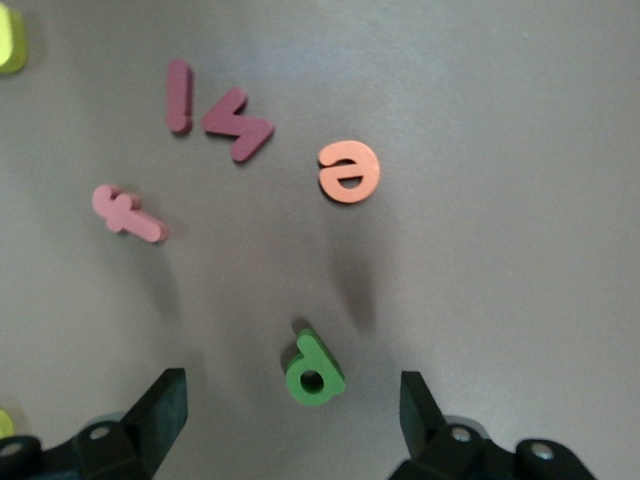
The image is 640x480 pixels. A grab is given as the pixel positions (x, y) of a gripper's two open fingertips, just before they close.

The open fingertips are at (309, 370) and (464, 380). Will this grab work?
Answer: No

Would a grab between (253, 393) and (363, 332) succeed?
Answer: Yes

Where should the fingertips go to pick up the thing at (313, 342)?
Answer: [[267, 391], [350, 340]]

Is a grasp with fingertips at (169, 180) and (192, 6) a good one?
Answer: Yes

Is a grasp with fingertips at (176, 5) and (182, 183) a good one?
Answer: Yes

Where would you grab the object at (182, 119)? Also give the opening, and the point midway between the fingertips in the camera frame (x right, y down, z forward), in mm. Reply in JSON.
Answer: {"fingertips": [[175, 181], [190, 6]], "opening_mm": 72, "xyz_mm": [-59, -61, 163]}

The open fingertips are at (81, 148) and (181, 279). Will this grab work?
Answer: Yes

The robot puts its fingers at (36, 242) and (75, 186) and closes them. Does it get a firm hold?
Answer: No

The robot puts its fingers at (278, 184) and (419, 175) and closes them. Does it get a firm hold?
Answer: Yes

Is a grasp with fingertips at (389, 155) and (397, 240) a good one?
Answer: No

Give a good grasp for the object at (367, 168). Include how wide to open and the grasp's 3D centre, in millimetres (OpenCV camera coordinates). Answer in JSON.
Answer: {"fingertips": [[315, 123], [380, 217]], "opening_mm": 49, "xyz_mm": [11, -30, 166]}

